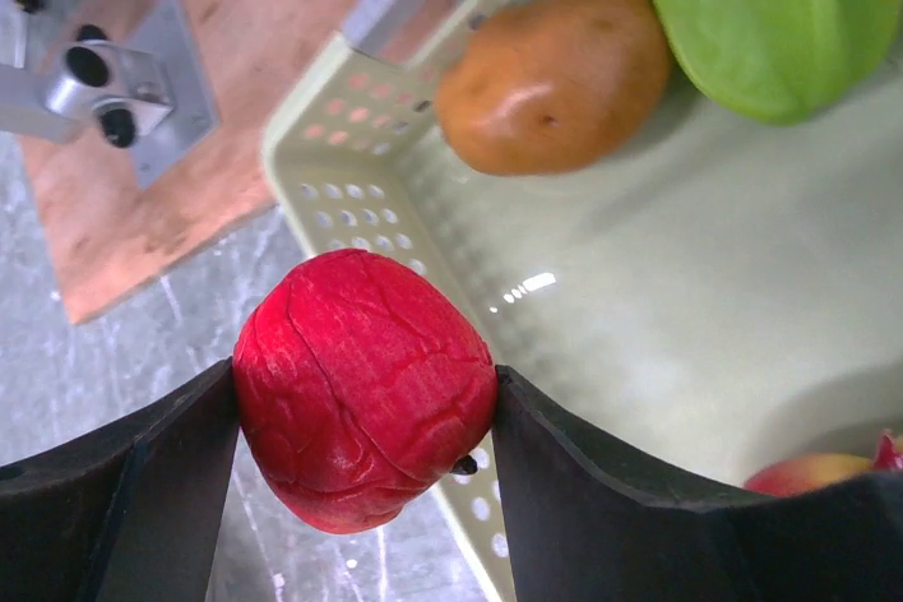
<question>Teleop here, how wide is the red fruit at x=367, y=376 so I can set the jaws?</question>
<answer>I'd estimate 5.7 cm.</answer>
